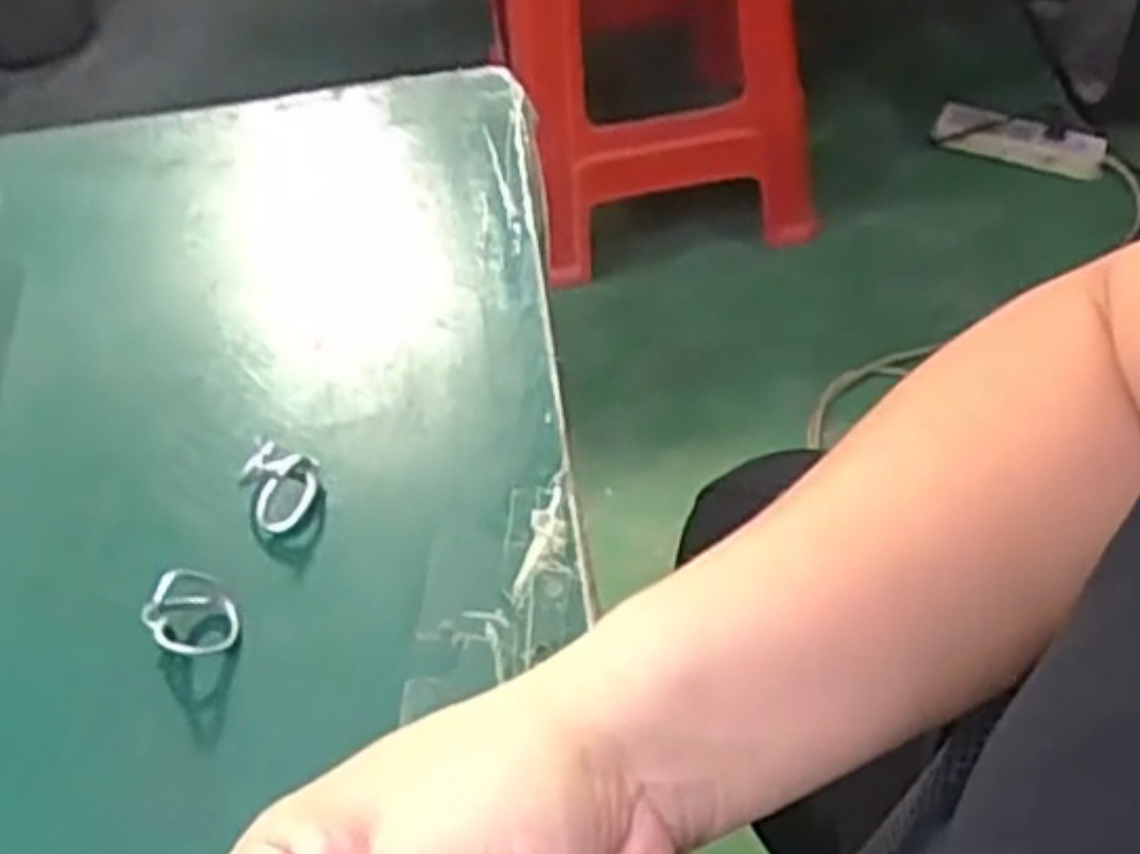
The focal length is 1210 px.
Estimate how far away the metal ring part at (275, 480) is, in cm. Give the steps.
Edge pixels: (270, 440), (270, 540)
Physical size ≈ 3.2 cm
Size in the image = 540 − 440 = 100 px
Depth = focal length × physical size ÷ size in the image = 1210 × 3.2 ÷ 100 = 38.7 cm
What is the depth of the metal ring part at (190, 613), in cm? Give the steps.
Edge pixels: (139, 617), (240, 617)
Physical size ≈ 3.0 cm
Size in the image = 240 − 139 = 101 px
Depth = focal length × physical size ÷ size in the image = 1210 × 3.0 ÷ 101 = 35.9 cm
